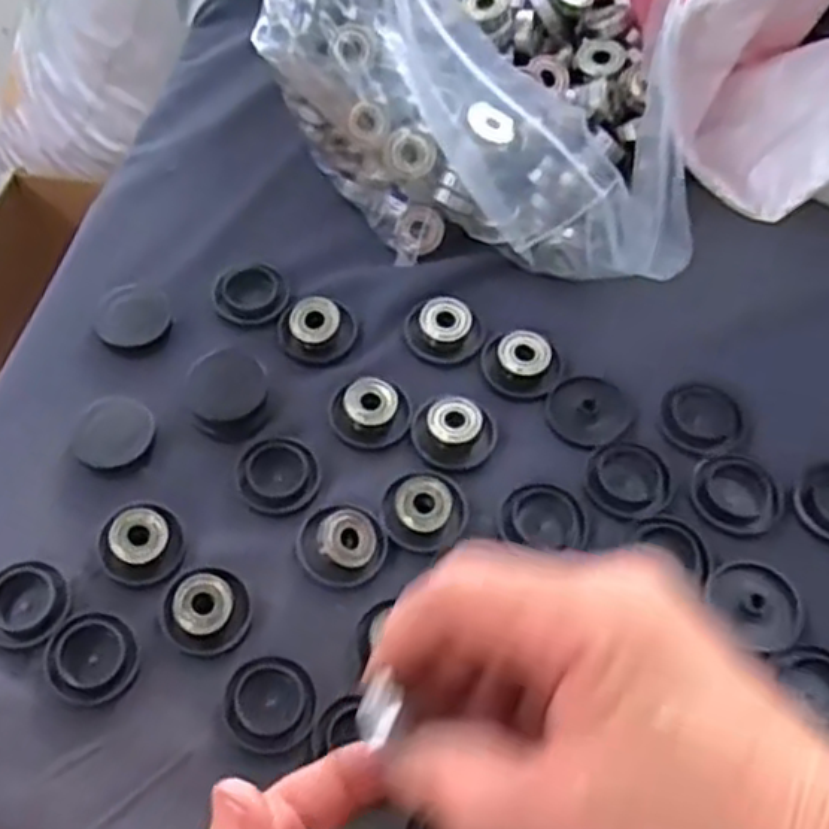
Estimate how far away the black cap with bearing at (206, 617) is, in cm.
35.4
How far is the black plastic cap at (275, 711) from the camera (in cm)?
33.8
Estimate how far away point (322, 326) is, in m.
0.41
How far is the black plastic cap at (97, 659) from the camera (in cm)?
35.0
